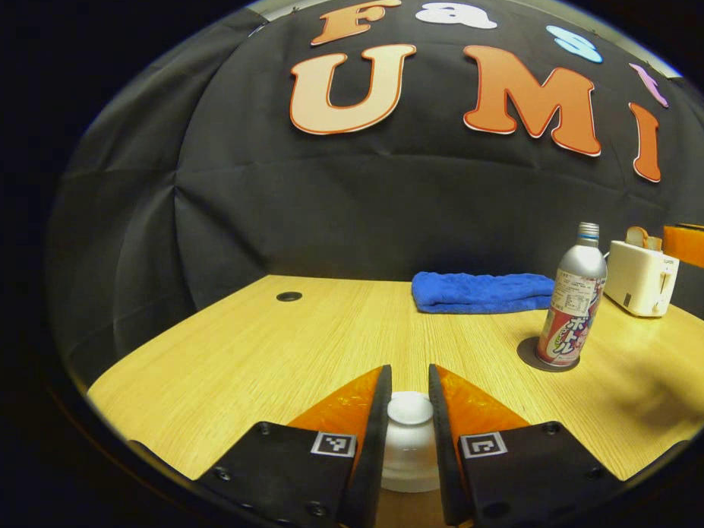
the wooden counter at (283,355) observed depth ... 29.7cm.
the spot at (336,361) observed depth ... 28.4cm.
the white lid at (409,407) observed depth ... 9.4cm.
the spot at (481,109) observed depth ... 36.4cm.
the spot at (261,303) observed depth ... 48.5cm.
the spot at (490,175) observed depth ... 42.5cm.
